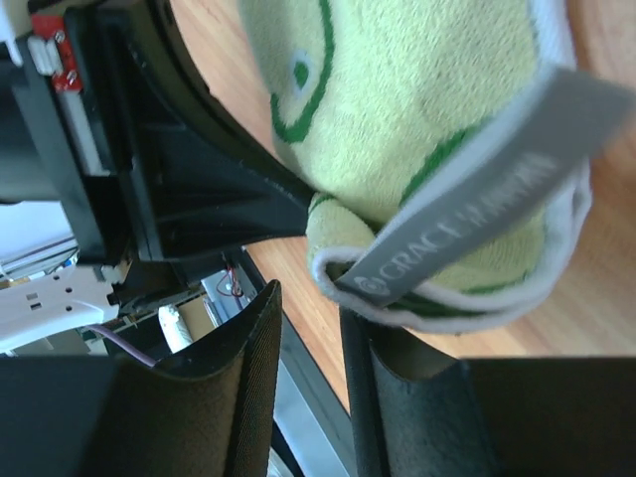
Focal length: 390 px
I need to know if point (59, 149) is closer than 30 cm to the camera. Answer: yes
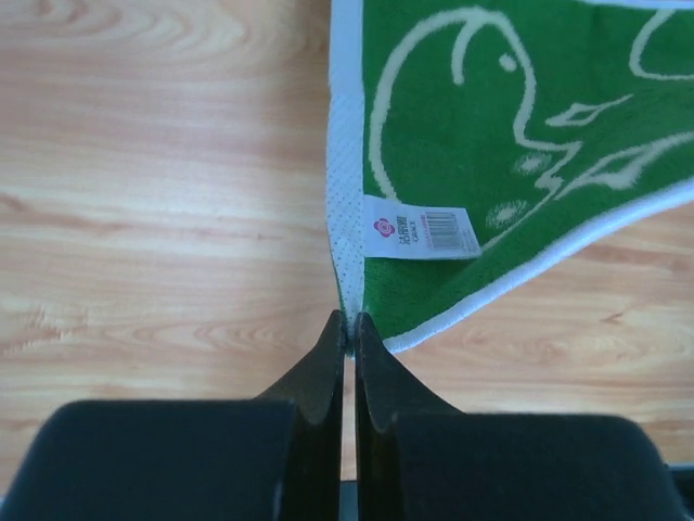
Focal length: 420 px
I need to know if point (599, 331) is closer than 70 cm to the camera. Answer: yes
